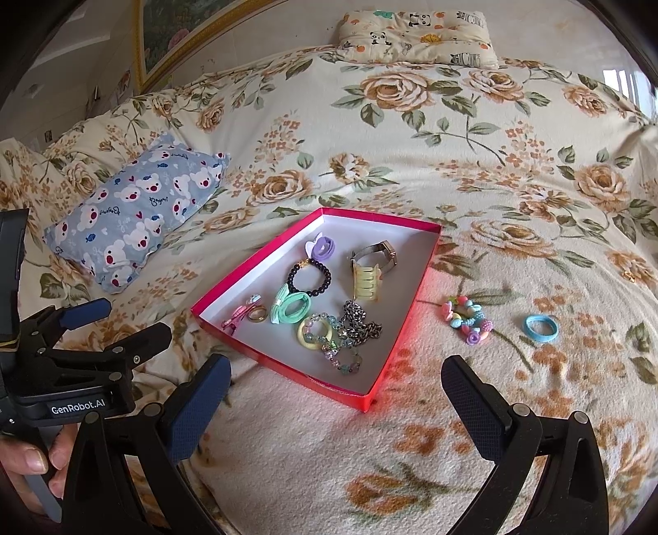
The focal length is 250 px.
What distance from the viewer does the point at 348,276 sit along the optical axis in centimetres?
31.0

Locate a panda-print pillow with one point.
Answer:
[418,35]

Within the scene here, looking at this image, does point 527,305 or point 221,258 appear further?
point 221,258

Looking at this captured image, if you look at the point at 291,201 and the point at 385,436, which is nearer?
the point at 385,436

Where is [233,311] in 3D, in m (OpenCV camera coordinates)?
(-0.118, 0.035, 0.281)

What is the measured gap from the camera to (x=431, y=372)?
184mm

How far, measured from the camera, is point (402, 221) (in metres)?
0.37

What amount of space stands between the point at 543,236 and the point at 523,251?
0.08m

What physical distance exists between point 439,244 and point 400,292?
0.424 ft

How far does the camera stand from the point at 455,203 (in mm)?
430

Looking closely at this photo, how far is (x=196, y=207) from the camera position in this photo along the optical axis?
2.156 ft

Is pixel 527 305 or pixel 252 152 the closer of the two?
pixel 527 305

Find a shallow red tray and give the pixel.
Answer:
[284,362]

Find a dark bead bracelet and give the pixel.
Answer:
[309,274]

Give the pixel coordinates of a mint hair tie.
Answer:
[290,307]

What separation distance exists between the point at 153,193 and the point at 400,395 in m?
0.70

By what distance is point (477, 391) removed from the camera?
0.07 meters

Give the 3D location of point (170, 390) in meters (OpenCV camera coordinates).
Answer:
(-0.186, 0.123, 0.224)

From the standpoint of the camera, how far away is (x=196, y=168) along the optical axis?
2.068ft

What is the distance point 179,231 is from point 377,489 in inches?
28.85

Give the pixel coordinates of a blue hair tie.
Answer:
[540,328]

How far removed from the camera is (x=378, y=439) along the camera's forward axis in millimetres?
147

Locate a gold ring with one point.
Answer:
(257, 315)
